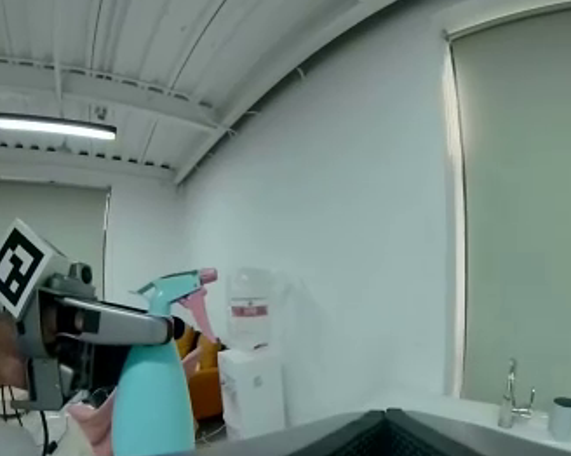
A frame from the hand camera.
the spot at (476,70) camera depth: 1.0m.
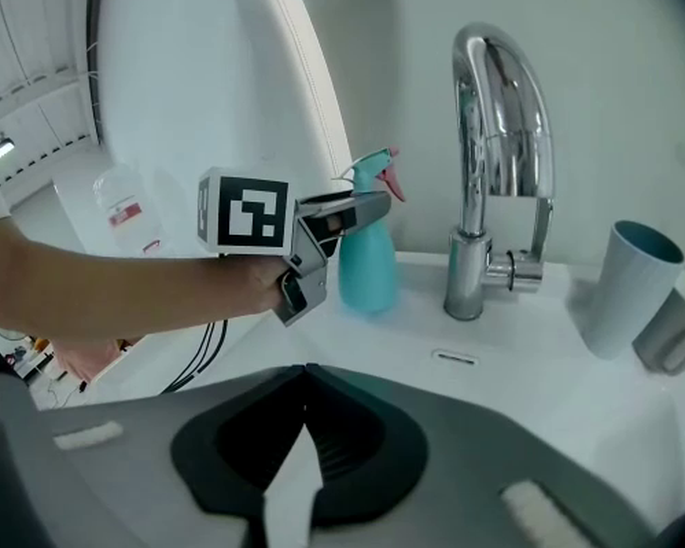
the spot at (413,236) camera depth: 0.5m.
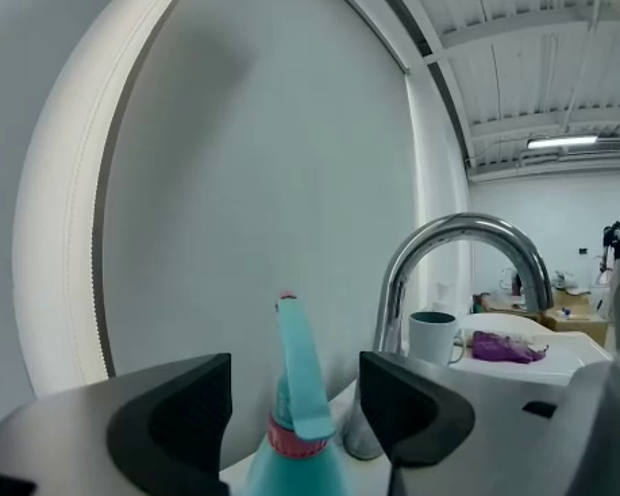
the spot at (237,306) camera depth: 0.3m.
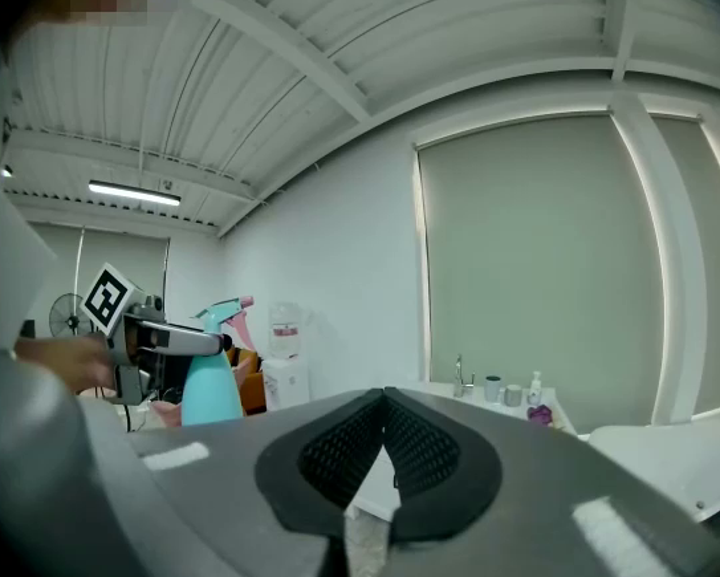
the spot at (479,380) camera depth: 1.0m.
